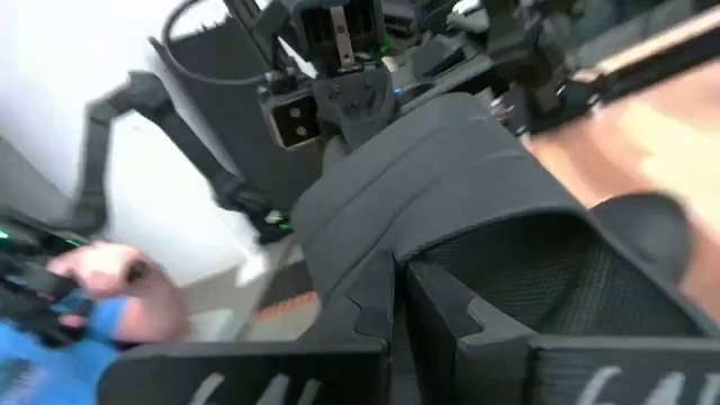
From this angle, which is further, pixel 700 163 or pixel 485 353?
pixel 700 163

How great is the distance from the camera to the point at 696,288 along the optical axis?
0.273m

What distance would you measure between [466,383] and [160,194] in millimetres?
3241

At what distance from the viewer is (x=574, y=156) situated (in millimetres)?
489

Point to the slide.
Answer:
(451,169)

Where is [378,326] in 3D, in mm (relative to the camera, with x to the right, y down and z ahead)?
(2, 21, 63)

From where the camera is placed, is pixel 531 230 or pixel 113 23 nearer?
pixel 531 230

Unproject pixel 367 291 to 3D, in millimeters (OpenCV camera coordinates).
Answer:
(0, 19, 77)

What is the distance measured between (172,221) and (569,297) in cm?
326.9

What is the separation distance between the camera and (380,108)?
26.0 cm

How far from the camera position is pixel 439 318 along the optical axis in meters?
0.068

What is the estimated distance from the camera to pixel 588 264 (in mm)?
134

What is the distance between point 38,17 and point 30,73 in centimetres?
36.4

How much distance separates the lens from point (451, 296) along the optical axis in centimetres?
7.5

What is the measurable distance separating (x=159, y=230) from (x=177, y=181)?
1.500 ft

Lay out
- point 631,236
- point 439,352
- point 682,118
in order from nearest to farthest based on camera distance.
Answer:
point 439,352 < point 631,236 < point 682,118

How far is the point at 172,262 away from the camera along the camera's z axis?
3.090 meters

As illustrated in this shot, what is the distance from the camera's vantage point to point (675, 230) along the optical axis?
283 millimetres
